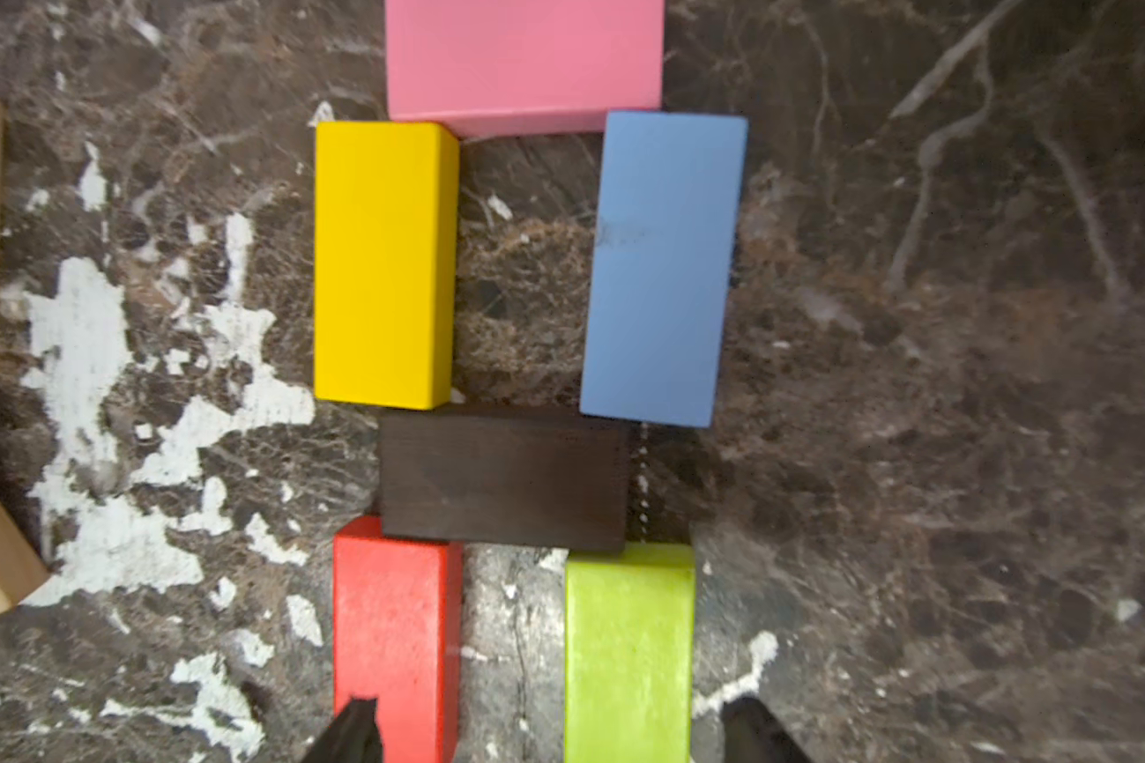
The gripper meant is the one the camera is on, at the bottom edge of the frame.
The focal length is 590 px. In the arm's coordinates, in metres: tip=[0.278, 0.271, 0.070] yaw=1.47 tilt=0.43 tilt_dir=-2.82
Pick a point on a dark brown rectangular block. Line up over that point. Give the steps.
Dark brown rectangular block: at (486, 473)
Where the gripper would land: (586, 614)
Gap right in the image ≈ -0.023 m
Gap up in the image ≈ 0.031 m
Image right, in the arm's axes = (cos(yaw), sin(yaw)) = (cos(1.47), sin(1.47)) = (0.101, 0.995)
Image up, in the arm's axes = (-sin(yaw), cos(yaw)) = (-0.995, 0.101)
Move = gap right * image right + gap up * image up = -0.023 * (0.101, 0.995) + 0.031 * (-0.995, 0.101) = (-0.033, -0.020) m
Goal = tip + move = (0.278, 0.271) + (-0.033, -0.020) = (0.245, 0.251) m
Distance to move = sqrt((-0.033)^2 + (-0.020)^2) = 0.039 m
Already lined up (within 0.02 m)? 0.039 >= 0.02, so no
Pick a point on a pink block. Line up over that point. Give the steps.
Pink block: at (522, 48)
Where the gripper would land: (586, 614)
Gap right in the image ≈ -0.014 m
Gap up in the image ≈ 0.117 m
Image right, in the arm's axes = (cos(yaw), sin(yaw)) = (cos(1.47), sin(1.47)) = (0.101, 0.995)
Image up, in the arm's axes = (-sin(yaw), cos(yaw)) = (-0.995, 0.101)
Move = gap right * image right + gap up * image up = -0.014 * (0.101, 0.995) + 0.117 * (-0.995, 0.101) = (-0.118, -0.002) m
Goal = tip + move = (0.278, 0.271) + (-0.118, -0.002) = (0.160, 0.269) m
Distance to move = sqrt((-0.118)^2 + (-0.002)^2) = 0.118 m
Already lined up (within 0.02 m)? 0.118 >= 0.02, so no
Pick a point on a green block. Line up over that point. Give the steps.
Green block: at (634, 590)
Where the gripper would land: (586, 614)
Gap right in the image ≈ 0.011 m
Gap up in the image ≈ 0.007 m
Image right, in the arm's axes = (cos(yaw), sin(yaw)) = (cos(1.47), sin(1.47)) = (0.101, 0.995)
Image up, in the arm's axes = (-sin(yaw), cos(yaw)) = (-0.995, 0.101)
Move = gap right * image right + gap up * image up = 0.011 * (0.101, 0.995) + 0.007 * (-0.995, 0.101) = (-0.006, 0.012) m
Goal = tip + move = (0.278, 0.271) + (-0.006, 0.012) = (0.272, 0.283) m
Distance to move = sqrt((-0.006)^2 + 0.012^2) = 0.013 m
Already lined up (within 0.02 m)? 0.013 < 0.02, so yes
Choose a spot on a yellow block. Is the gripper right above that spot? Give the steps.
Yellow block: at (387, 168)
Where the gripper would land: (586, 614)
Gap right in the image ≈ -0.045 m
Gap up in the image ≈ 0.096 m
Image right, in the arm's axes = (cos(yaw), sin(yaw)) = (cos(1.47), sin(1.47)) = (0.101, 0.995)
Image up, in the arm's axes = (-sin(yaw), cos(yaw)) = (-0.995, 0.101)
Move = gap right * image right + gap up * image up = -0.045 * (0.101, 0.995) + 0.096 * (-0.995, 0.101) = (-0.100, -0.035) m
Goal = tip + move = (0.278, 0.271) + (-0.100, -0.035) = (0.178, 0.236) m
Distance to move = sqrt((-0.100)^2 + (-0.035)^2) = 0.106 m
Lined up (within 0.02 m)? 0.106 >= 0.02, so no
